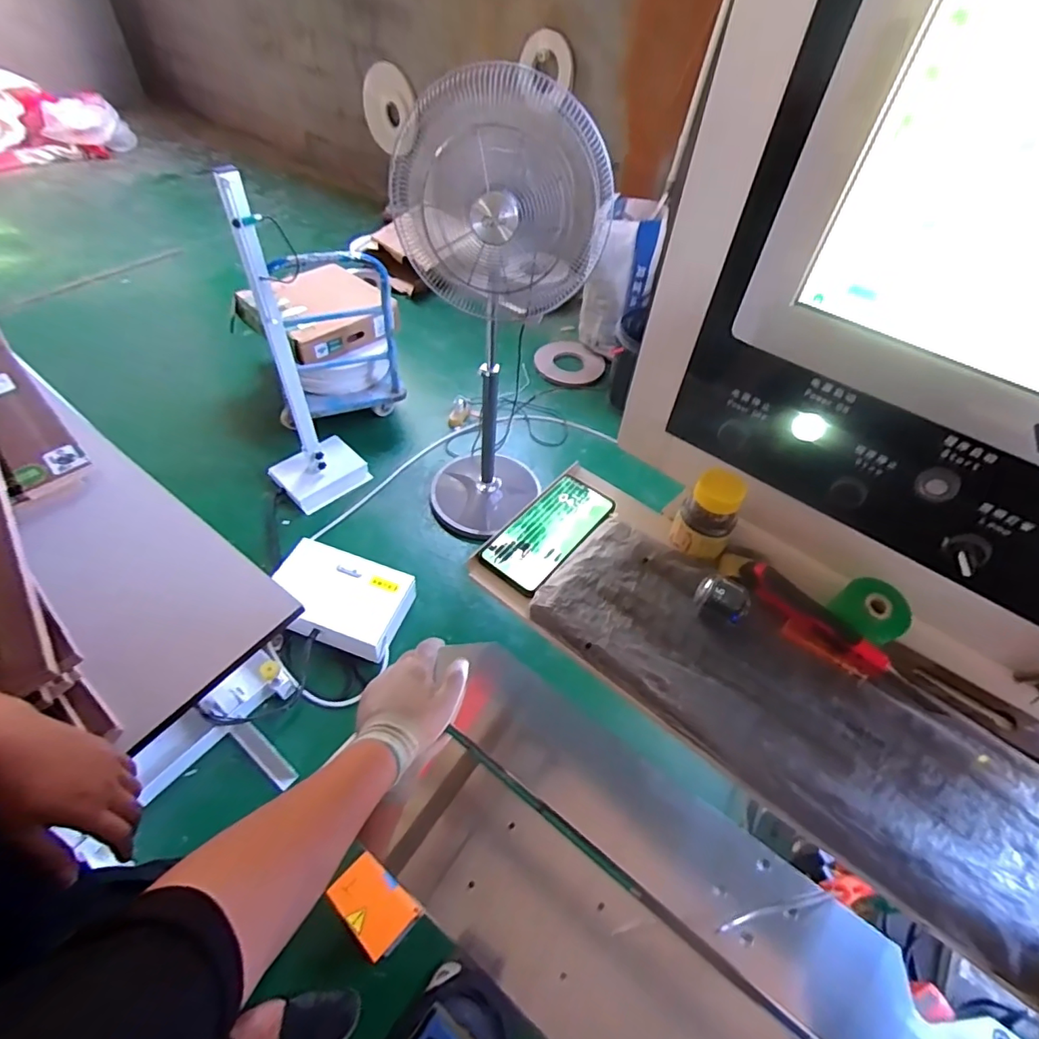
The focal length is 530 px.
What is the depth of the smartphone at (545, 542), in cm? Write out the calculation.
Opposite edges: (592, 486), (501, 578)
True span across the line of sight ≈ 14.5 cm
Span in pixels = √((592 − 501)² + (578 − 486)²) = 129 px
Distance from the camera = focal length × true span ÷ span in pixels = 530 × 14.5 ÷ 129 = 59.6 cm
